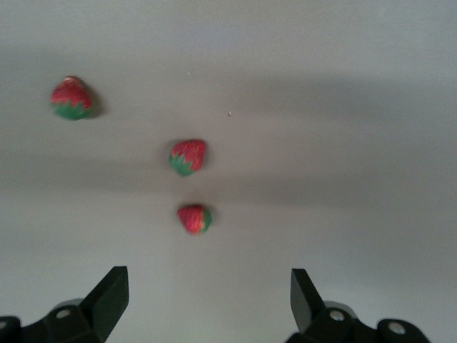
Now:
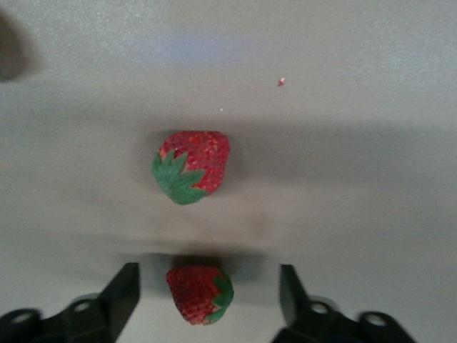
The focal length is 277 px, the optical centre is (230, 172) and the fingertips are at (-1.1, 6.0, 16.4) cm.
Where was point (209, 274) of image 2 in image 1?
[198, 210]
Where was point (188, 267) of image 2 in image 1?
[187, 207]
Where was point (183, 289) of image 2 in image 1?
[185, 218]
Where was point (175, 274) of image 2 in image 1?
[181, 210]
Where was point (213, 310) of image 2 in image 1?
[202, 228]
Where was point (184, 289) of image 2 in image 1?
[186, 217]
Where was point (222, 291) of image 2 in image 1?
[205, 218]
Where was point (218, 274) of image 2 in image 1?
[203, 210]
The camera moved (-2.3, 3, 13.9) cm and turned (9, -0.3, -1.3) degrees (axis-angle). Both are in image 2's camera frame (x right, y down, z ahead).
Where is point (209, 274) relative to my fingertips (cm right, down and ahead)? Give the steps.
In image 1: (198, 210)
Lens distortion: small, but there's too little parallax to triangulate reliably
Depth ≈ 15.3 cm
Right of the camera = (x − centre x) × depth / focal length = (209 − 230) × 15.3 / 277 = -1.2 cm
Down from the camera = (y − centre y) × depth / focal length = (274 − 172) × 15.3 / 277 = 5.6 cm
From the fingertips = (right, down, depth) − fingertips = (-1.2, 5.6, 15.3) − (-1.1, 6.0, 16.4) = (-0.1, -0.4, -1.1) cm
Between the fingers? yes
